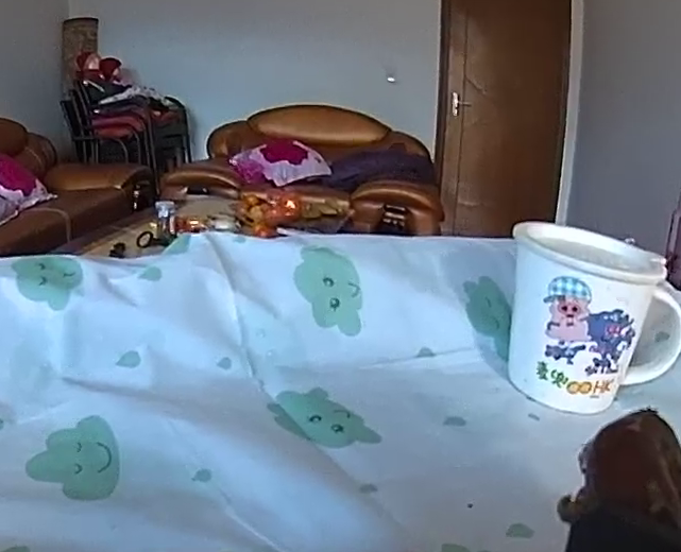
How far from the camera would you say point 526,169 is?

4.41 m

Say how far point 526,169 is from point 149,192.

2.51 m

Say the depth of point 679,106.

2.92 m

Checking: how far is point 21,122 from my camera right now?

3.78 m

depth of point 420,187

3.63 m

From this vantage point, how far off is point 149,192?

3.64 m

For this image, is point 643,122 less than 8 m away from the camera? True or false?

True

How far away from the viewer does point 66,208 sit?

2.88 m

